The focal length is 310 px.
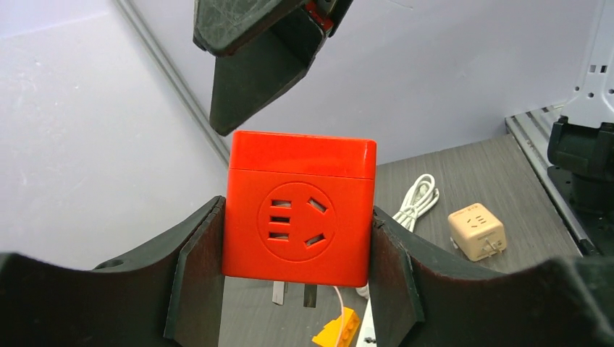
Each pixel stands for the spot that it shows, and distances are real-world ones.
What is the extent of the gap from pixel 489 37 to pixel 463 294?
723 millimetres

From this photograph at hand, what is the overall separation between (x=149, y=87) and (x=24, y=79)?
0.254 meters

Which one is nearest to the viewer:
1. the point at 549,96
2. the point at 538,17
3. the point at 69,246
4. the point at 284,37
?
the point at 284,37

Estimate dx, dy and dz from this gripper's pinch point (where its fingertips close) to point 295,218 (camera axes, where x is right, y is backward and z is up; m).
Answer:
(-0.001, 0.028, 0.001)

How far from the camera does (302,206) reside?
121 millimetres

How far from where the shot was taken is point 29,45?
21.50 inches

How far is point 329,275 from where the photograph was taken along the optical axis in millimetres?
120

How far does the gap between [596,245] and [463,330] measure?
488 millimetres

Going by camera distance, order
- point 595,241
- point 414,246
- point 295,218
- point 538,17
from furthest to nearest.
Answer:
point 538,17 > point 595,241 > point 295,218 > point 414,246

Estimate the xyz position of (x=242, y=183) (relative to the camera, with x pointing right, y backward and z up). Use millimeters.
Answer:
(-25, -123, -4)

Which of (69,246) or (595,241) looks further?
(69,246)

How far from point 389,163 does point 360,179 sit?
2.223ft

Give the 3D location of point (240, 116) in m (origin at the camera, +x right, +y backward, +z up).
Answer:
(-0.042, -0.198, 0.036)

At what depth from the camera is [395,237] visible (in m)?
0.103

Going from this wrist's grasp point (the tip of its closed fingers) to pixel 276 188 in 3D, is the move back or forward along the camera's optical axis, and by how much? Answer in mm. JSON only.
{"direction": "back", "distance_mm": 27}

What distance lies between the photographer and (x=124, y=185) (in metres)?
0.643

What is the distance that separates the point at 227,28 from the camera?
107mm

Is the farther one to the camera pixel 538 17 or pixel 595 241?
pixel 538 17

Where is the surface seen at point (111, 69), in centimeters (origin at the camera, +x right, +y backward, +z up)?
(-42.7, -67.5, 23.0)

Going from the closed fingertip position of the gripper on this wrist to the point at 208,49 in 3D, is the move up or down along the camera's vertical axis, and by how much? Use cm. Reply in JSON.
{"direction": "up", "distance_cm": 6.1}

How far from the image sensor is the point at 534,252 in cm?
43.8

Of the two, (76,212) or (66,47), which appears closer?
(76,212)

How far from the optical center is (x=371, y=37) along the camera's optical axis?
675mm

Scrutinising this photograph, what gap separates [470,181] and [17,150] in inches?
31.21

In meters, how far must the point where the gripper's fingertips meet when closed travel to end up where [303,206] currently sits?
0.029

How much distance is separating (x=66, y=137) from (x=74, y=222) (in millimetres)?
156

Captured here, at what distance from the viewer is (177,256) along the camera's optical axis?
0.084 meters
